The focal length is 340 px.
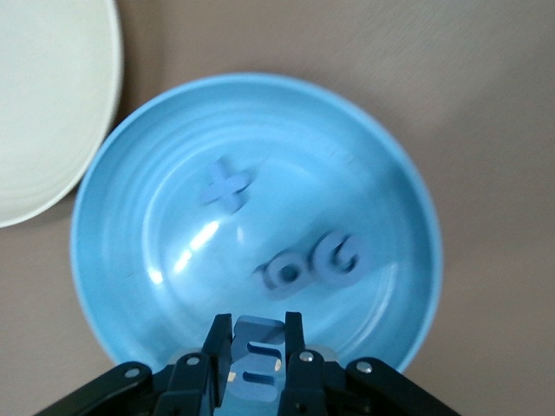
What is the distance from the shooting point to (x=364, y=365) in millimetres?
108

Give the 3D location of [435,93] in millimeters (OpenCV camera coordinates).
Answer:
(82, -61, 175)

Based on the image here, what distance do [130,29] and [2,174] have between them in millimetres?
125

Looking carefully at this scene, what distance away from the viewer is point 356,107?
0.182 meters

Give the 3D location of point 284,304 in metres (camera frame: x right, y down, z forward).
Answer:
(0.003, 0.058, 0.203)

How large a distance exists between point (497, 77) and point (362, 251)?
0.372ft

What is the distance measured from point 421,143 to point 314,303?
109mm

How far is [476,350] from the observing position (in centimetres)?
19.8

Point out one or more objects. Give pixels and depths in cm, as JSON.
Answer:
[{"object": "blue plate", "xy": [174, 173], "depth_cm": 19.5}, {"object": "blue letter", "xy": [258, 359], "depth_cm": 14.9}]

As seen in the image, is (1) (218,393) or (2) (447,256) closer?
(1) (218,393)

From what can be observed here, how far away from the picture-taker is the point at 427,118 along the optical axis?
0.585 feet

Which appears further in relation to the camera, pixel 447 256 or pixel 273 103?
pixel 447 256

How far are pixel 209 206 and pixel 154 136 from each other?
4.9 cm

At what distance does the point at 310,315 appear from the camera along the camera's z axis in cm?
20.0

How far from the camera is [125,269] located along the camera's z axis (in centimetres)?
20.7

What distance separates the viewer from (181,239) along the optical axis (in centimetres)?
20.5

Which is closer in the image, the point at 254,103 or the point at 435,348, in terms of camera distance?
the point at 254,103

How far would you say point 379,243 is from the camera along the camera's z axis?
0.605 ft
